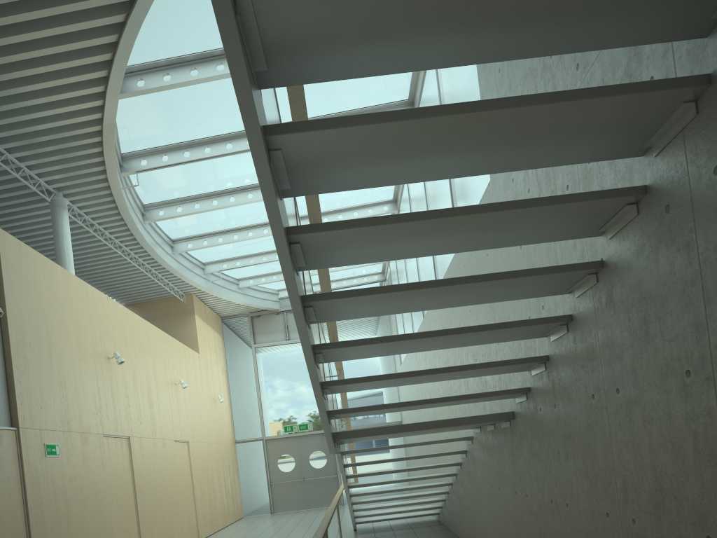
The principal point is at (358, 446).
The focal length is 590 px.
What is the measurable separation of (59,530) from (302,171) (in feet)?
18.5

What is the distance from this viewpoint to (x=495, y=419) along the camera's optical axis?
493 centimetres

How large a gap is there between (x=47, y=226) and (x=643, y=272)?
29.7 ft

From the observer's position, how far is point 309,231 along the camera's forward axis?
2477 mm

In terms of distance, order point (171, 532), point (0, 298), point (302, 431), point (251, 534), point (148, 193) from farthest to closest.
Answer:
point (302, 431)
point (251, 534)
point (171, 532)
point (148, 193)
point (0, 298)

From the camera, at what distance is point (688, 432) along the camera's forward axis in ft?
7.82

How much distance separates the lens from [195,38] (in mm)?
6218

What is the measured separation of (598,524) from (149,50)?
256 inches

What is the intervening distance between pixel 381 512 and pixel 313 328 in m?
6.45

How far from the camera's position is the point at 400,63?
1.94 metres

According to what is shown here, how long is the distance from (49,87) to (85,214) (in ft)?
9.75

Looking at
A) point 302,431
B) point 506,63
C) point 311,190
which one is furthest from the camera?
point 302,431

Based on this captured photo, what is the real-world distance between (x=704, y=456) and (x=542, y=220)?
1214mm

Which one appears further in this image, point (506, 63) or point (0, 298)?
point (0, 298)

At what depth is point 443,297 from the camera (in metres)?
3.18

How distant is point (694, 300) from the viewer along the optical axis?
223 cm

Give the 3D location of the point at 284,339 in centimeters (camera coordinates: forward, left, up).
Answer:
(1683, 209, 305)

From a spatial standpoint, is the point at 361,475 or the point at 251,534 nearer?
the point at 361,475

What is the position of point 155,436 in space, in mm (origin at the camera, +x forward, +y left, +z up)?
(10067, 3442, 187)

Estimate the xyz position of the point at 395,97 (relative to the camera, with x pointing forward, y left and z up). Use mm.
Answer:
(8080, -499, 4744)

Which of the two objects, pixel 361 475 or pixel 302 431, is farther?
pixel 302 431

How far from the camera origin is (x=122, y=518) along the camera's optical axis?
840 centimetres

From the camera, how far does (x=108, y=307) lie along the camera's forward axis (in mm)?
8716
